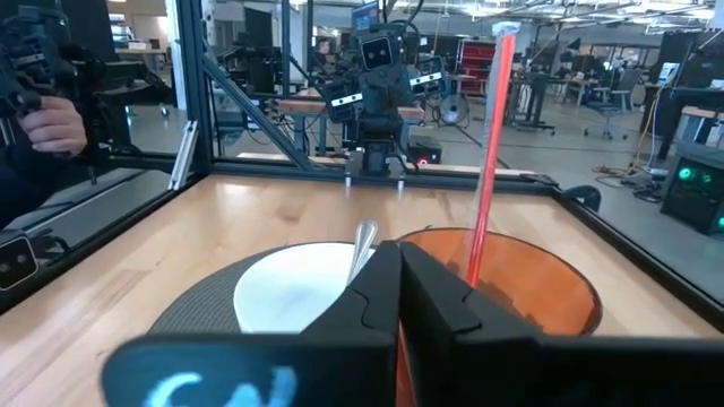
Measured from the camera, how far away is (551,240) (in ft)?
1.98

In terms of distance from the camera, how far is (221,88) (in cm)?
72.3

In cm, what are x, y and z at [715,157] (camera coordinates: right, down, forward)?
(258.1, -30.3, 262.3)

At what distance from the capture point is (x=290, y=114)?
1861mm

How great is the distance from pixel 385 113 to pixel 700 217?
3251 mm

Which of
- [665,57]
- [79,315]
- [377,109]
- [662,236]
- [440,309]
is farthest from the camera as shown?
[665,57]

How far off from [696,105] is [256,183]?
3894 millimetres

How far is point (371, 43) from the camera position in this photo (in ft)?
1.82

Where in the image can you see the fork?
(362, 240)

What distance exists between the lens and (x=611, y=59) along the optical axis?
405.8 cm

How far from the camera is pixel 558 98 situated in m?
4.24

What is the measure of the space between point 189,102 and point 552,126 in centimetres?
431.6

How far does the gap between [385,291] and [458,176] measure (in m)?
0.77

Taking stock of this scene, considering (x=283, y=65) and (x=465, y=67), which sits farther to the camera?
(x=465, y=67)

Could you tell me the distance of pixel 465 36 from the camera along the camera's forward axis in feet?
13.51

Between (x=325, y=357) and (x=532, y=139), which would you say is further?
(x=532, y=139)

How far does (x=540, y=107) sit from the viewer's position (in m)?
4.22

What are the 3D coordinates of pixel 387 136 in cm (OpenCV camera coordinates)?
(4.5, -10.3, 59.4)
